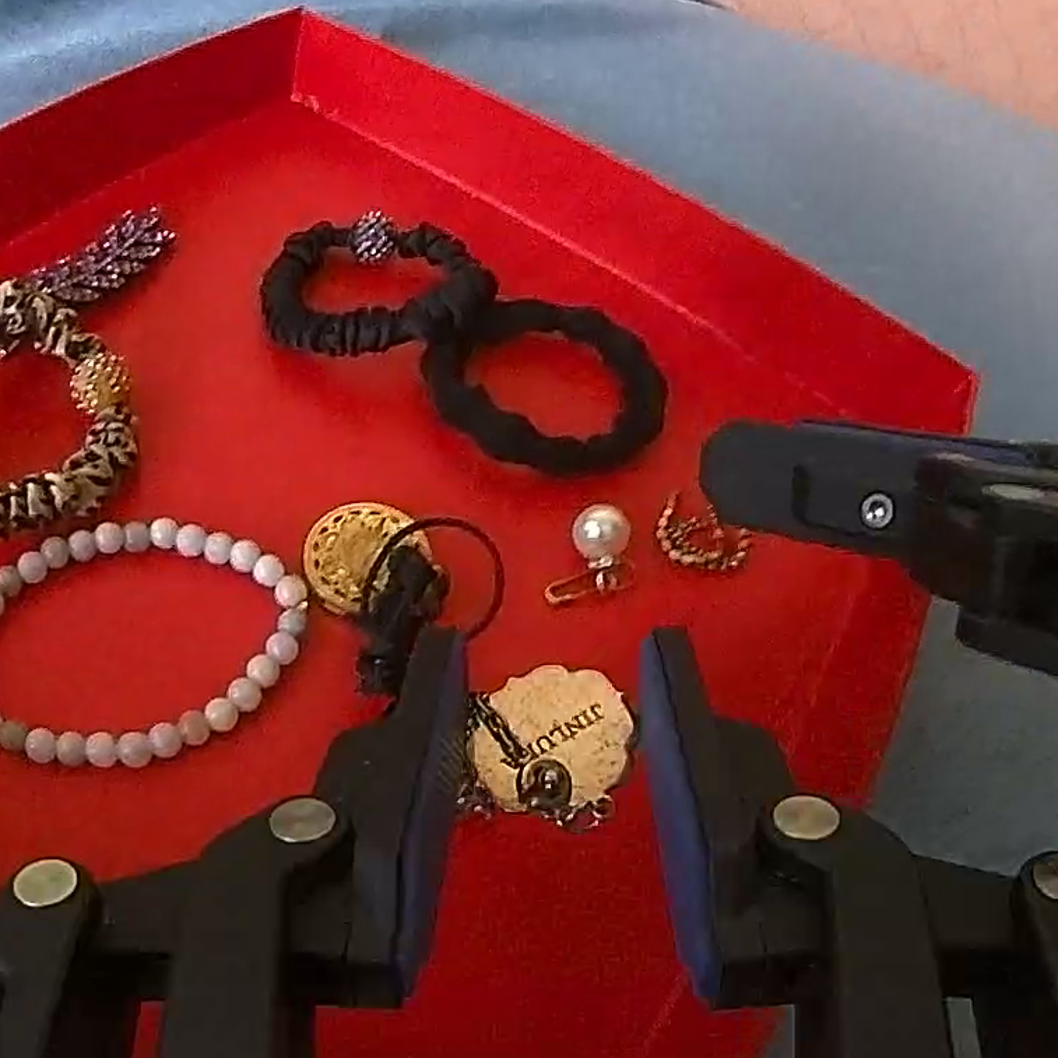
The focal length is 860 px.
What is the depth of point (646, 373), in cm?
21.1
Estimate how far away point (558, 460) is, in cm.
18.7
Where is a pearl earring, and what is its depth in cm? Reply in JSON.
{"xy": [596, 541], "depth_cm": 17.5}
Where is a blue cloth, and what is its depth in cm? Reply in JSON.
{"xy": [981, 196], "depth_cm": 37.4}
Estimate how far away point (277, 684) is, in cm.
14.4
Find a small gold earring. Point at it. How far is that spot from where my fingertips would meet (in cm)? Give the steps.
Where the fingertips would meet: at (552, 656), depth ~ 13.1 cm
Small gold earring: at (693, 537), depth ~ 19.0 cm
Forward = object depth - fingertip depth = 19.0 - 13.1 = 5.9 cm
Right of the fingertips ~ 3.2 cm
Down from the fingertips ~ -1.1 cm
Total distance = sqrt(forward**2 + right**2 + down**2) = sqrt(5.9**2 + 3.2**2 + (-1.1)**2) = 6.8 cm
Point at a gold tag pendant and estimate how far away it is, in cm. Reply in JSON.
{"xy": [554, 734], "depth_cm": 11.3}
